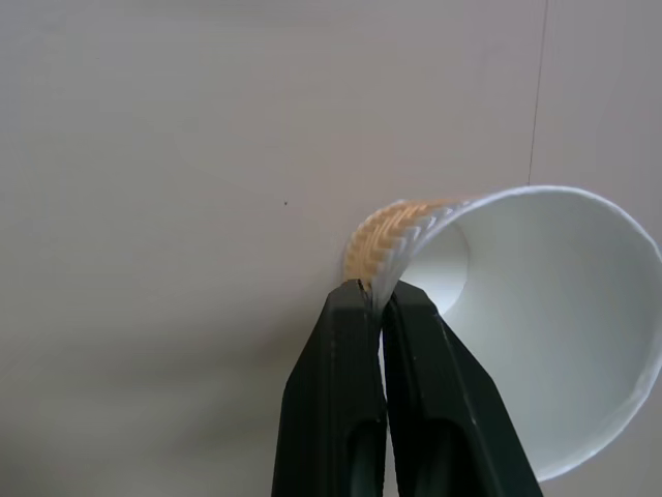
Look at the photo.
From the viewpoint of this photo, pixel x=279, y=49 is 15 cm away.
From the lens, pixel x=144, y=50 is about 13 cm away.
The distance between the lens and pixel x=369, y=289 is 9 cm.
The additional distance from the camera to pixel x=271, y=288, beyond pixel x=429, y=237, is 8 cm.
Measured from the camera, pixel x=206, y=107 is 15 cm away.
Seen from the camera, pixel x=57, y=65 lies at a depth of 12 cm.
